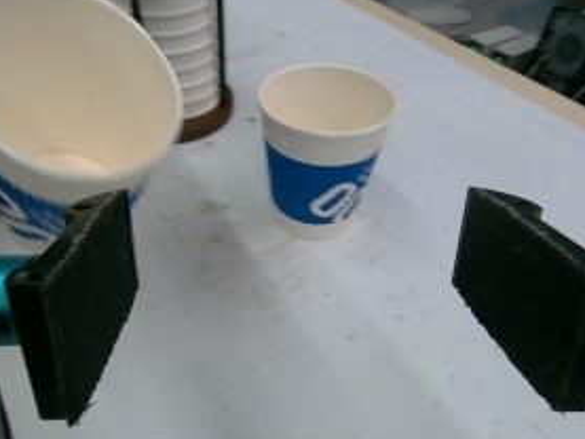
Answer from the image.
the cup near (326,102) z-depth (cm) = 30
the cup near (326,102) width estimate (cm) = 6
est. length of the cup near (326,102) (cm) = 11
